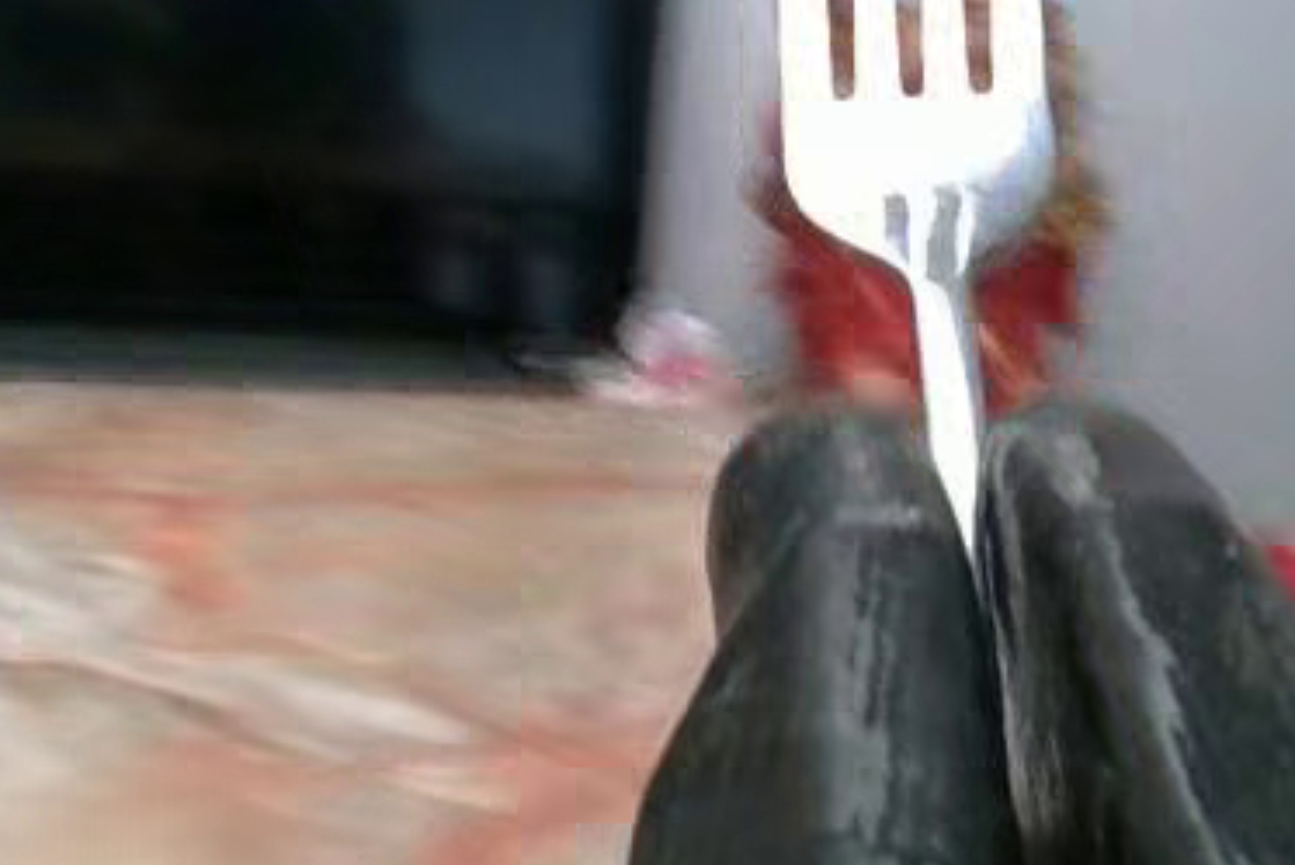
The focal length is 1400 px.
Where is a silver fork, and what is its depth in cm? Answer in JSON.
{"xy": [925, 178], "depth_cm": 11.8}
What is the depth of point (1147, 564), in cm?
7.0
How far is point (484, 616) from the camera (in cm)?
54.0
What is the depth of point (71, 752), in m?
0.429
